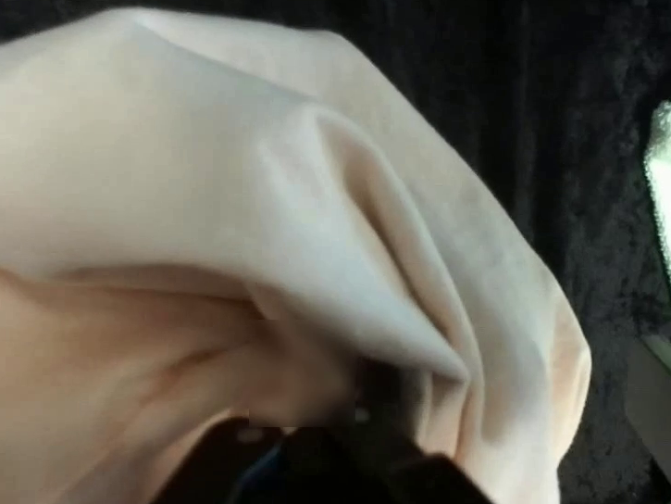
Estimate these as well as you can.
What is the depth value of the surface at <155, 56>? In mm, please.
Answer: 144 millimetres.
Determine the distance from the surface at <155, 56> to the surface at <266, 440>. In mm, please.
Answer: Somewhere around 82 millimetres.
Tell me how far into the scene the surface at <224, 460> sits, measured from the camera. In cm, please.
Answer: Depth: 11 centimetres.
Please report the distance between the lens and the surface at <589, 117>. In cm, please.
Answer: That's 24 centimetres.
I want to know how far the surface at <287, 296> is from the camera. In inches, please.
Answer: The camera is 6 inches from the surface at <287, 296>.
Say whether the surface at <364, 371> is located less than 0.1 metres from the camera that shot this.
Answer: No.
